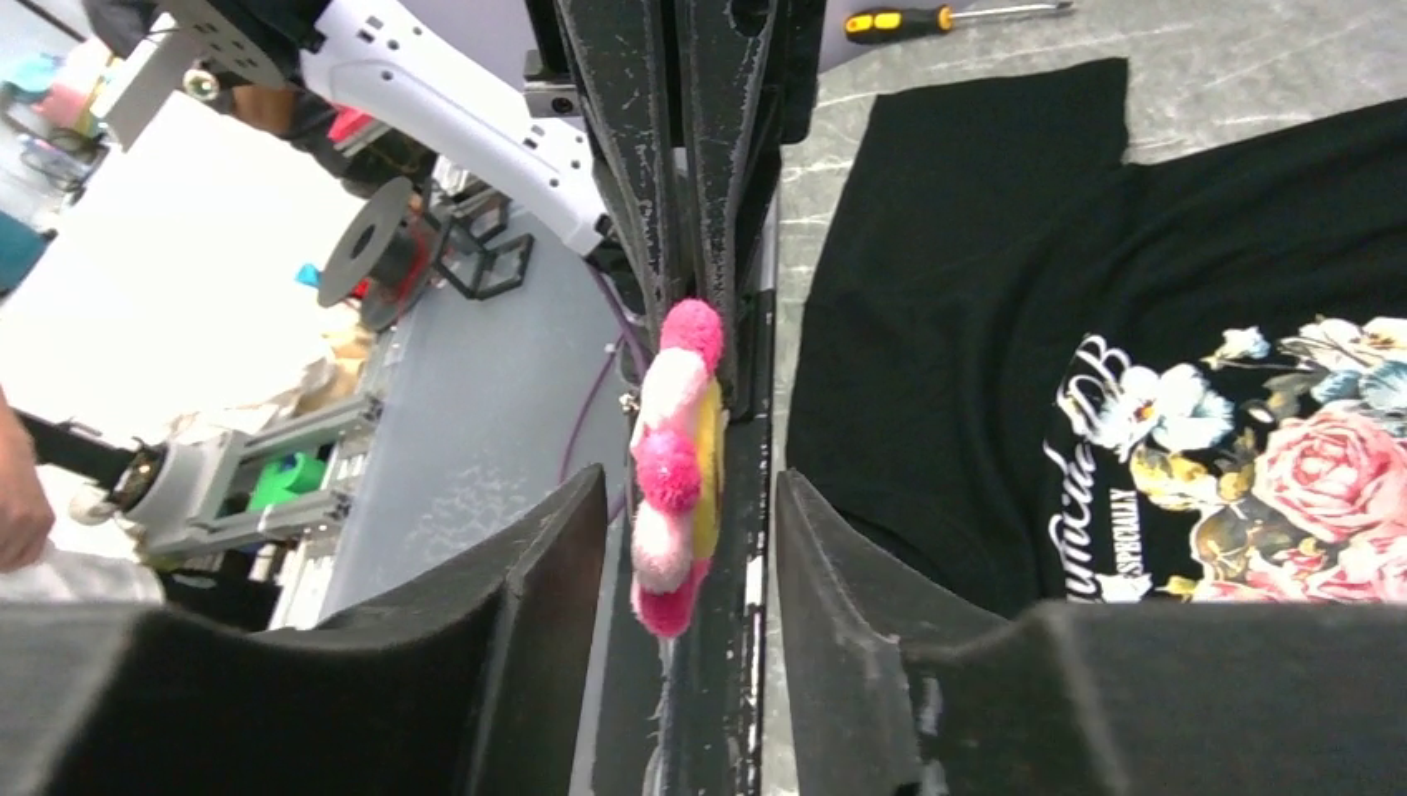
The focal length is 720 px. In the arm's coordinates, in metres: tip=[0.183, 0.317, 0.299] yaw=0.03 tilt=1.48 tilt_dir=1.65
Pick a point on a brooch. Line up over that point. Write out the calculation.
Brooch: at (677, 448)
Going straight down, the gripper lands at: (1007, 714)
Offset right in the picture: about 0.013 m, ignoring height (the point only appears left of the landing spot because of the viewpoint)
Offset up in the picture: about -0.007 m, ignoring height (the point only appears above the landing spot because of the viewpoint)
Picture right, in the arm's axes = (cos(yaw), sin(yaw)) = (cos(0.03), sin(0.03)) = (1.000, 0.030)
Picture up, in the arm's axes = (-sin(yaw), cos(yaw)) = (-0.030, 1.000)
Move = offset right * picture right + offset up * picture up = 0.013 * (1.000, 0.030) + (-0.007) * (-0.030, 1.000) = (0.013, -0.007) m
New position = tip + move = (0.183, 0.317) + (0.013, -0.007) = (0.196, 0.310) m
Length of the move = sqrt(0.013^2 + (-0.007)^2) = 0.015 m
Already lined up (within 0.02 m)? 0.015 < 0.02, so yes
